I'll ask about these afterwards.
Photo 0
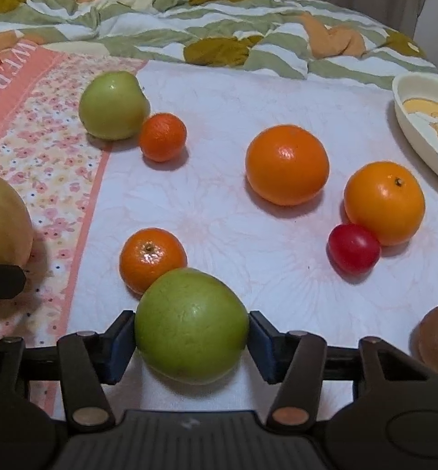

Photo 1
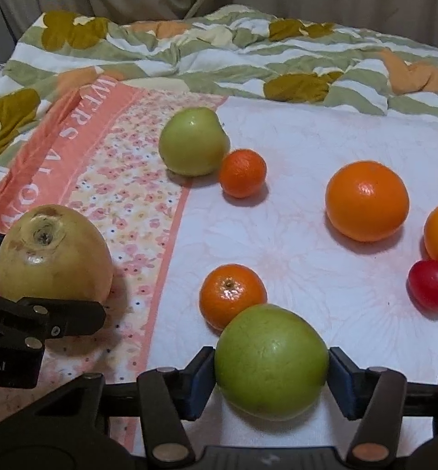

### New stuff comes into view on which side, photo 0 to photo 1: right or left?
left

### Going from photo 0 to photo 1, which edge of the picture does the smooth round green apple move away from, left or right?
left

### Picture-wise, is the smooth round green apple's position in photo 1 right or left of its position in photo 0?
right

